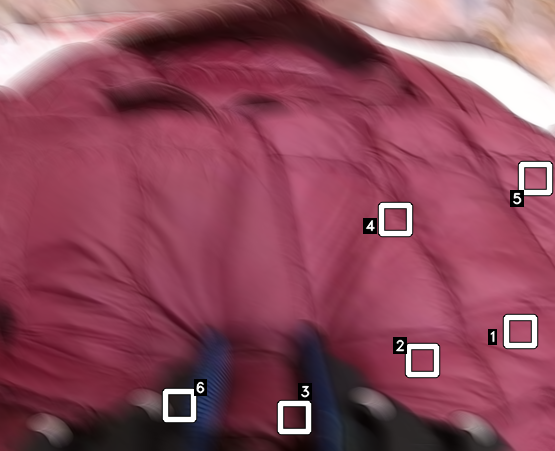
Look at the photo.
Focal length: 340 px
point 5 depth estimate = 154mm
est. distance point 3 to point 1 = 93mm
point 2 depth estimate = 98mm
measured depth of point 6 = 73mm
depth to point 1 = 104mm
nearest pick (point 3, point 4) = Point 3
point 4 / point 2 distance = 66mm
